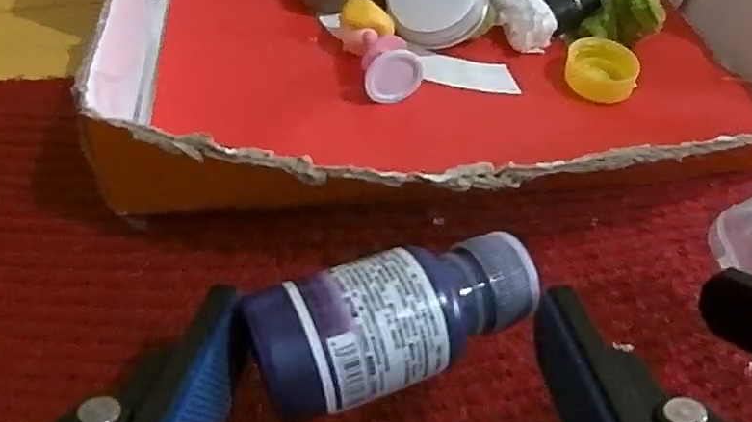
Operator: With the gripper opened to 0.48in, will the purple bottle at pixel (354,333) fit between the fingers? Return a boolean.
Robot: False
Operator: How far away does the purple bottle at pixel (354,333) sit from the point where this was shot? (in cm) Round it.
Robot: About 10cm.
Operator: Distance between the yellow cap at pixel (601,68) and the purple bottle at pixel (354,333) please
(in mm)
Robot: About 178mm.
